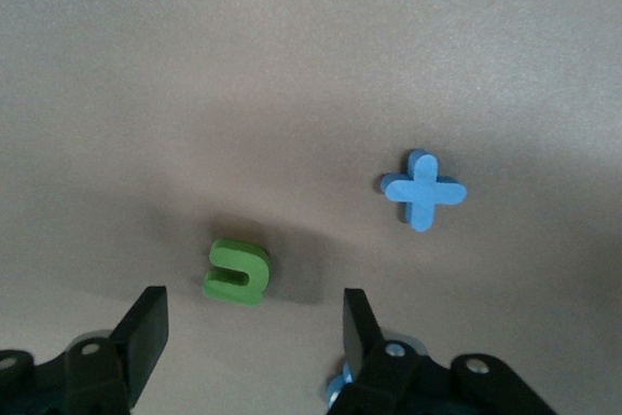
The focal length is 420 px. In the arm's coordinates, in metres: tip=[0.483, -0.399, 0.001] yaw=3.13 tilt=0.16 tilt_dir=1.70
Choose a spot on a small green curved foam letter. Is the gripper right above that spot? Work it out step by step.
Small green curved foam letter: at (236, 272)
Where the gripper would land: (255, 307)
Gap right in the image ≈ -0.007 m
Gap up in the image ≈ 0.017 m
Image right, in the arm's axes = (cos(yaw), sin(yaw)) = (cos(3.13), sin(3.13)) = (-1.000, 0.012)
Image up, in the arm's axes = (-sin(yaw), cos(yaw)) = (-0.012, -1.000)
Move = gap right * image right + gap up * image up = -0.007 * (-1.000, 0.012) + 0.017 * (-0.012, -1.000) = (0.007, -0.017) m
Target = tip + move = (0.483, -0.399) + (0.007, -0.017) = (0.490, -0.416) m
Distance to move = sqrt(0.007^2 + (-0.017)^2) = 0.018 m
Lined up (within 0.02 m)? 0.018 < 0.02, so yes
